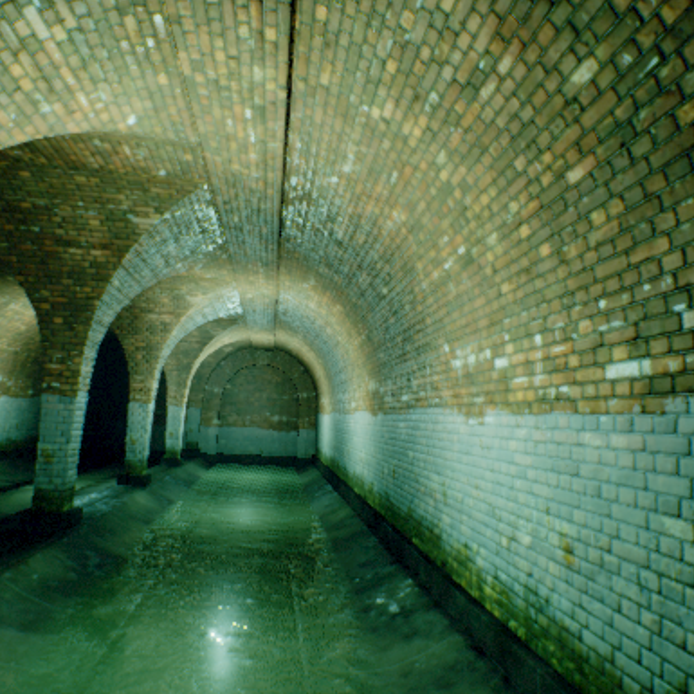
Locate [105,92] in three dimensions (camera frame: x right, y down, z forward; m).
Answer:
(-1.93, -2.02, 4.51)

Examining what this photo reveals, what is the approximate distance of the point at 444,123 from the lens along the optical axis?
411cm

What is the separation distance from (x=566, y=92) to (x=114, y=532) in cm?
833

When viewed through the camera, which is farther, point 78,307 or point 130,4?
point 78,307

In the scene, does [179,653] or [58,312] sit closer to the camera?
[179,653]

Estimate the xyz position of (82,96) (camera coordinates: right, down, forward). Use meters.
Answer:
(-2.07, -1.95, 4.41)

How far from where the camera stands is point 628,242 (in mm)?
2973

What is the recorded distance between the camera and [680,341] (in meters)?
2.65

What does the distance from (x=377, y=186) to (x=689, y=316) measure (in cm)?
360

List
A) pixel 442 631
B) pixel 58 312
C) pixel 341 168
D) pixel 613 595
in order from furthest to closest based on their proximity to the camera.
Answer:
pixel 58 312 → pixel 341 168 → pixel 442 631 → pixel 613 595

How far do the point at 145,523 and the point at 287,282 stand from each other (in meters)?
5.13

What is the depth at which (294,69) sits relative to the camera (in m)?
4.45

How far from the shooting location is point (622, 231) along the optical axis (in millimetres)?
3002

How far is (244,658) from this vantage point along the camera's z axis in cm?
517

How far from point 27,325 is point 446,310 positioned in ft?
46.4

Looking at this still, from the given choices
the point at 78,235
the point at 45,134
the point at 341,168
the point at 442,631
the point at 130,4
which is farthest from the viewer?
the point at 78,235

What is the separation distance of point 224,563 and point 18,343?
1150 cm

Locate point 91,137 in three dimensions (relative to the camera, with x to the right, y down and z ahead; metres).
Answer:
(-2.60, -2.12, 5.72)

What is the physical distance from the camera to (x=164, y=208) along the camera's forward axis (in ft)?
23.4

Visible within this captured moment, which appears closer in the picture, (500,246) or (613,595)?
(613,595)

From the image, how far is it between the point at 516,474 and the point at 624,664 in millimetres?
1524

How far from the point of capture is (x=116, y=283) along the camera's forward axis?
8.06 meters

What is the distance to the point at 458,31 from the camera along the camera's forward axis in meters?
3.34
